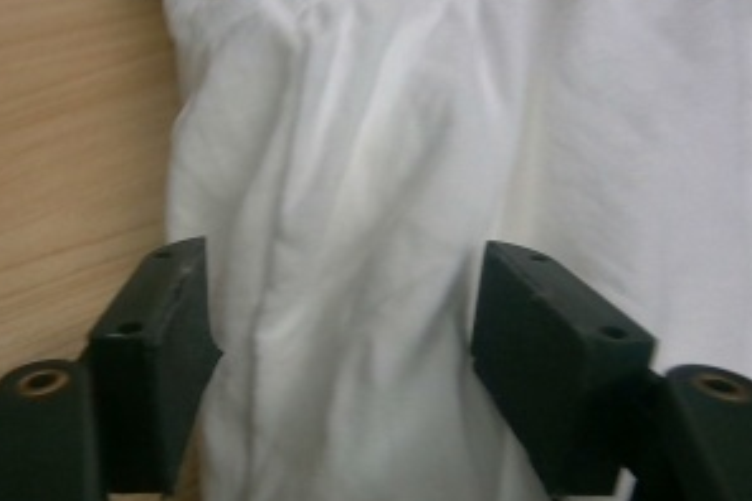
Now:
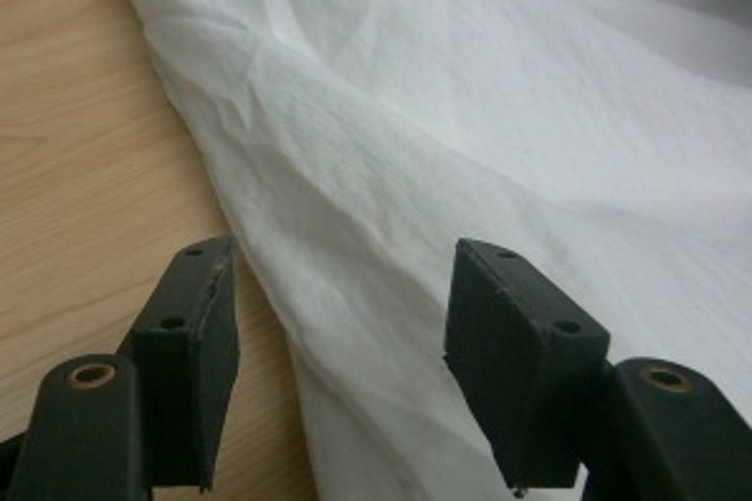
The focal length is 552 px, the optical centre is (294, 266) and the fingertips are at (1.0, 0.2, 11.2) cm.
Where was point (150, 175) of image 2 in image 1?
[27, 155]
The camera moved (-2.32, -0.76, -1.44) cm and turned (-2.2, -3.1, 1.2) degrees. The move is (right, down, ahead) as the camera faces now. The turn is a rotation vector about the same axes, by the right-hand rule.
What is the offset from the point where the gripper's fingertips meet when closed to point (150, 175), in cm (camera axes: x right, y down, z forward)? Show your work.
Match in image 1: (27, 155)
Lens distortion: small
With the camera's turn undone = (27, 155) rotated by (2.2, 3.1, -1.2) degrees = (59, 141)
Shift in x = 59 - 150 = -91 px
Pixels from centre = 59 - 294 = -235 px
Depth = (focal length × move right - pixels from centre × move ahead) / shift = (552 × (-2.32) - (-235) × (-1.44)) / (-91) = (-1280.64 - 338.4) / (-91) = -1619.04 / (-91) = 17.8 cm
Right of the camera = (x - centre x) × depth / focal length = (150 - 294) × 17.8 / 552 = -4.6 cm
Down from the camera = (y - centre y) × depth / focal length = (175 - 266) × 17.8 / 552 = -2.9 cm
Offset = (right, down, depth) - fingertips = (-4.6, -2.9, 17.8) - (1.0, 0.2, 11.2) = (-5.6, -3.1, 6.6) cm
Is that point where the fingertips would close? no
